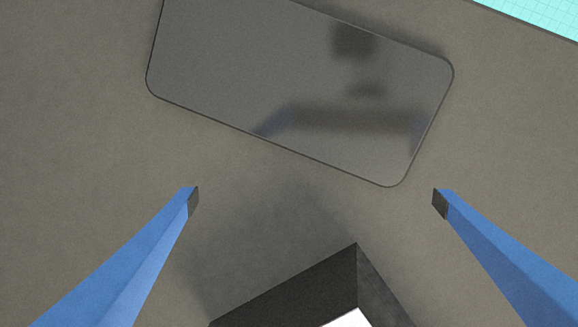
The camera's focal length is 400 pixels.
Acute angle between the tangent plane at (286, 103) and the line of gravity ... 90°
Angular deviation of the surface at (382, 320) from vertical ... 0°
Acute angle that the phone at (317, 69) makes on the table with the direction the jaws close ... 20°
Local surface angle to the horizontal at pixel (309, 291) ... 90°
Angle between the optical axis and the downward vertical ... 19°
